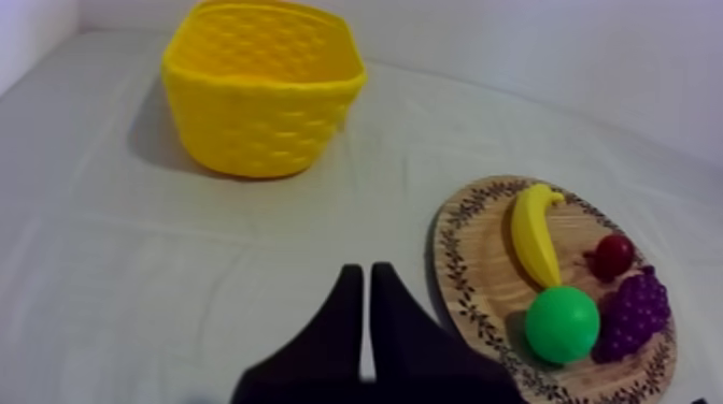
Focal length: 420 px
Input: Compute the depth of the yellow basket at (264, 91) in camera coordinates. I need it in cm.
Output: approx. 32.9 centimetres
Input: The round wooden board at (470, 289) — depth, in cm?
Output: approx. 35.9 centimetres
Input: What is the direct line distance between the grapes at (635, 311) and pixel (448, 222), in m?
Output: approx. 0.216 metres
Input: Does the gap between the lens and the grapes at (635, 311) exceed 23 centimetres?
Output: yes
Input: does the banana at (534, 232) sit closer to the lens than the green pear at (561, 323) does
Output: no
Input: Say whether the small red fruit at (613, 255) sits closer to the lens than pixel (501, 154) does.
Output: yes
